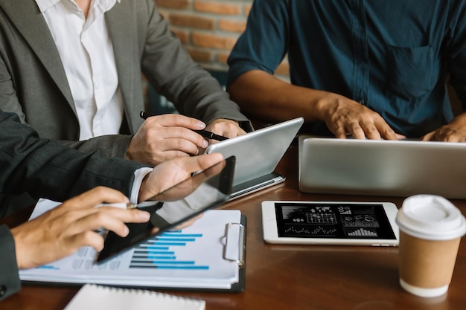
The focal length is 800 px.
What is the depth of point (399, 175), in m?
1.21
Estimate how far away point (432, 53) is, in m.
1.62
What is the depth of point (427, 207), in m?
0.99
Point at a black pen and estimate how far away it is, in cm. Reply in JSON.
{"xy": [198, 131], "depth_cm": 139.7}
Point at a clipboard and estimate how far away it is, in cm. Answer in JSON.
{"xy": [155, 276], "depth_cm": 102.0}
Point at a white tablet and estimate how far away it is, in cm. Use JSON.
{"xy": [330, 223], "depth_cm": 115.1}
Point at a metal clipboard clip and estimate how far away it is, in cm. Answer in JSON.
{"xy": [234, 243], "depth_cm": 109.2}
